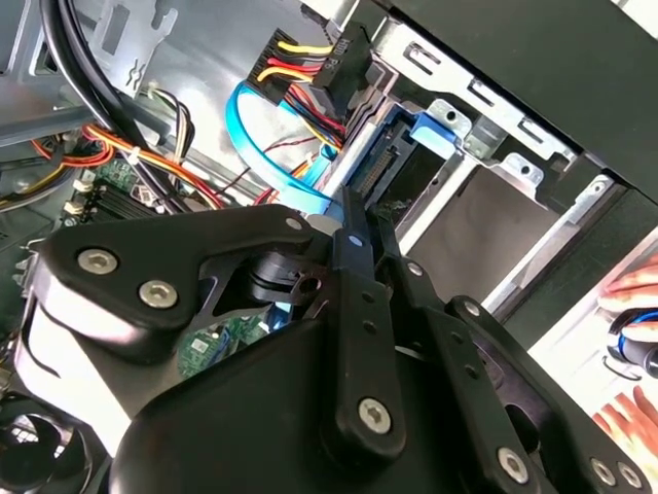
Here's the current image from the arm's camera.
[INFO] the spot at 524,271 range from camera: 15.9 cm.
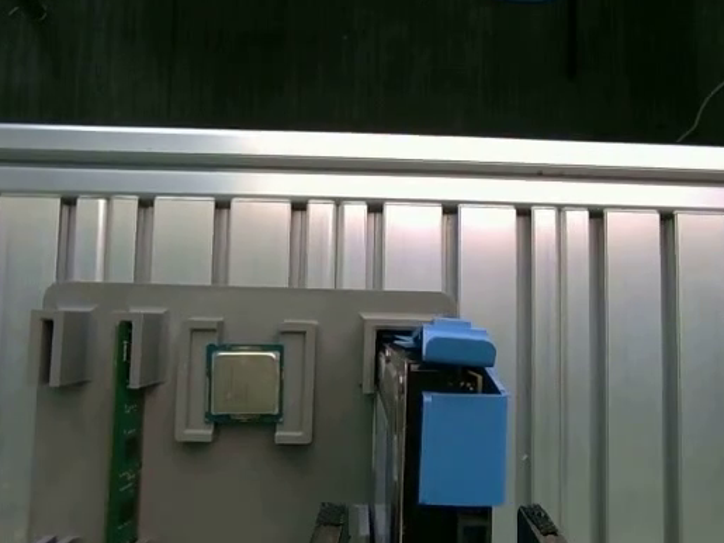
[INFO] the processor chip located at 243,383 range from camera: 26.3 cm.
